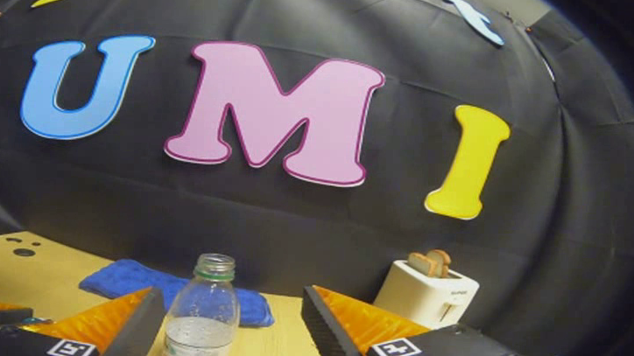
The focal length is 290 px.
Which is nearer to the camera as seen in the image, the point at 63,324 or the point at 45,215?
the point at 63,324

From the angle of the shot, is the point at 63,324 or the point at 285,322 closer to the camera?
the point at 63,324

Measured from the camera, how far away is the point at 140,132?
525mm

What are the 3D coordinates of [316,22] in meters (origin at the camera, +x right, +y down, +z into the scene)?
(0.033, -0.428, 0.614)

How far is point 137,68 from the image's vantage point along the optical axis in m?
0.52

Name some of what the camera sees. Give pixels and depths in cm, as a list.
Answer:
- bottle (200,325): 21.2 cm
- cloth (127,277): 43.7 cm
- toaster (426,291): 50.8 cm

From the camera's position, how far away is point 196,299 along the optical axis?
21.8 centimetres

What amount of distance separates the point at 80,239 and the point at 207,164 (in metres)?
0.39

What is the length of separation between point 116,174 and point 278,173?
1.170ft

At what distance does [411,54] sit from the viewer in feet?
2.19

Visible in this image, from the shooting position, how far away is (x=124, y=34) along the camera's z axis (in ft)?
1.69

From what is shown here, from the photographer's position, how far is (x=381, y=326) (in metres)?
0.10

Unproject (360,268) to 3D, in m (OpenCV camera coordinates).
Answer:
(0.109, 0.225, 0.631)

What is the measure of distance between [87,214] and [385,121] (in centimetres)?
73.3

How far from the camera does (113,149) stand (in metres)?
0.51

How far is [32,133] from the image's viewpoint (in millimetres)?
439

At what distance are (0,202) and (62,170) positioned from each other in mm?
223
